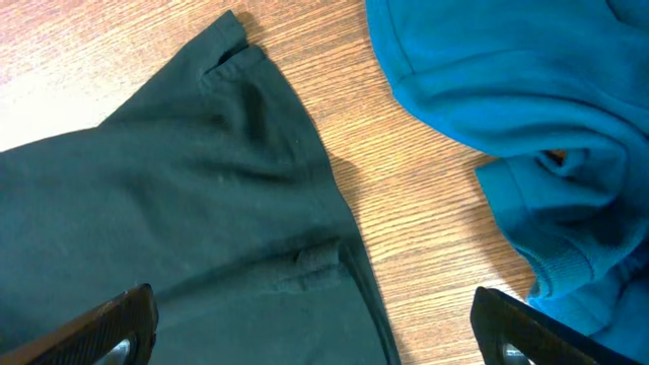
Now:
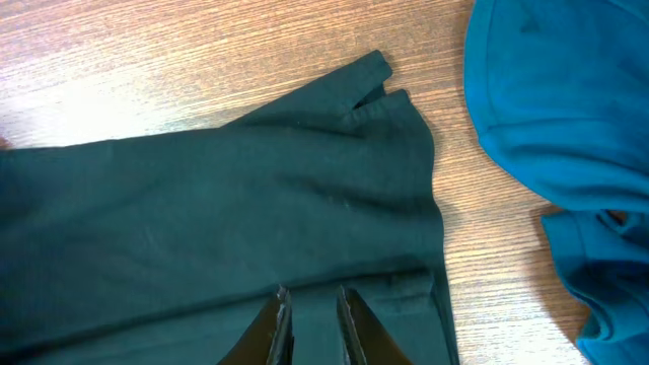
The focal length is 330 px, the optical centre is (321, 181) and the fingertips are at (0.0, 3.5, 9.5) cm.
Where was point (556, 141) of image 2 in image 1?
[479, 81]
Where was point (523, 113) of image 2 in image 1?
[439, 54]
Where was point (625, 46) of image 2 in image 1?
out of view
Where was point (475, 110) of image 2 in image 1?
[384, 60]
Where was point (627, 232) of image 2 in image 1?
[569, 173]
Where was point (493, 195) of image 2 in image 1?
[420, 152]
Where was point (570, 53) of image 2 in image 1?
out of view
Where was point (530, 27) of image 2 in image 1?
out of view
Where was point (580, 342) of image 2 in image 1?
[531, 301]
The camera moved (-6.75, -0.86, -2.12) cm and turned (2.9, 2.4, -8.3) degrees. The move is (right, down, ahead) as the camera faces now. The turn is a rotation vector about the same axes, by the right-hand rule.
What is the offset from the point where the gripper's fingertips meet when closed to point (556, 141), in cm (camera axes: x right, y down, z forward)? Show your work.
Same point in image 1: (479, 81)
Lens distortion: small
With the camera's turn undone = (479, 81) rotated by (-2.9, -2.4, 8.3) degrees = (472, 123)
Shift in x = 472 - 556 = -84 px
Pixels from centre = 472 - 321 = 151 px
Depth = (focal length * move right - pixels from centre * move ahead) / shift = (330 * (-6.75) - 151 * (-2.12)) / (-84) = (-2227.5 - (-320.12)) / (-84) = -1907.38 / (-84) = 22.7 cm
Right of the camera: about 16.4 cm
Down from the camera: about -2.8 cm
From the fingertips = (right, down, depth) - fingertips = (16.4, -2.8, 22.7) - (0.0, 3.5, 9.5) = (16.4, -6.3, 13.2) cm
Would closing now pinch that exact spot? no
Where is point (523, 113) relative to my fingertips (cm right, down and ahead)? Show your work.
Same point in image 1: (439, 54)
Lens distortion: small
With the camera's turn undone = (439, 54) rotated by (-2.9, -2.4, 8.3) degrees = (437, 91)
Shift in x = 437 - 523 = -86 px
Pixels from centre = 437 - 321 = 116 px
Depth = (focal length * move right - pixels from centre * move ahead) / shift = (330 * (-6.75) - 116 * (-2.12)) / (-86) = (-2227.5 - (-245.92)) / (-86) = -1981.58 / (-86) = 23.0 cm
Right of the camera: about 14.3 cm
Down from the camera: about -4.8 cm
From the fingertips = (right, down, depth) - fingertips = (14.3, -4.8, 23.0) - (0.0, 3.5, 9.5) = (14.3, -8.3, 13.5) cm
Would closing now pinch that exact spot? no
